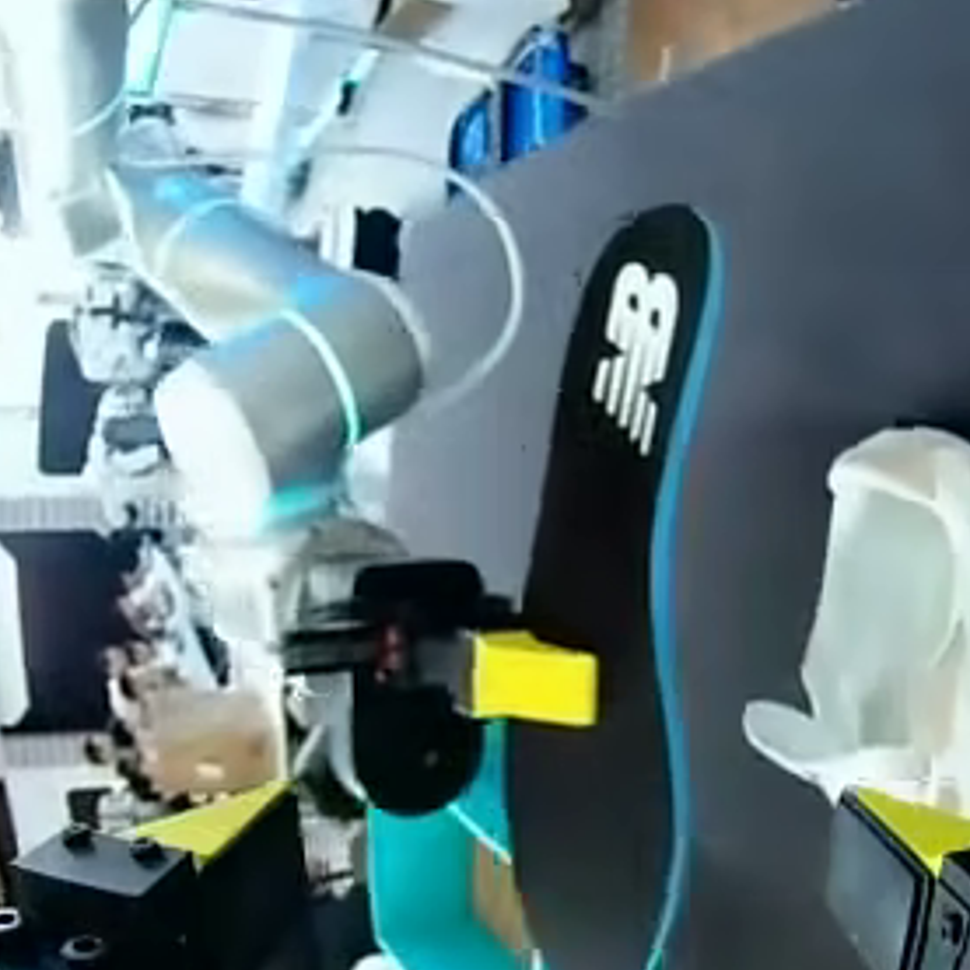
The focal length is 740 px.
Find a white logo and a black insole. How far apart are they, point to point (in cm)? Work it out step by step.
White logo: at (642, 306), depth ~ 19.3 cm
Black insole: at (597, 814), depth ~ 20.8 cm
Offset in the image plane ~ 14.5 cm
Depth offset = 20.8 - 19.3 = 1.5 cm
Straight-line distance = sqrt(offset in the image plane**2 + depth offset**2) = sqrt(14.5**2 + 1.5**2) = 14.6 cm
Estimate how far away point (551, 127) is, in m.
1.83
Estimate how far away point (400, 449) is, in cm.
105.7
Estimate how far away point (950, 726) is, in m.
0.30
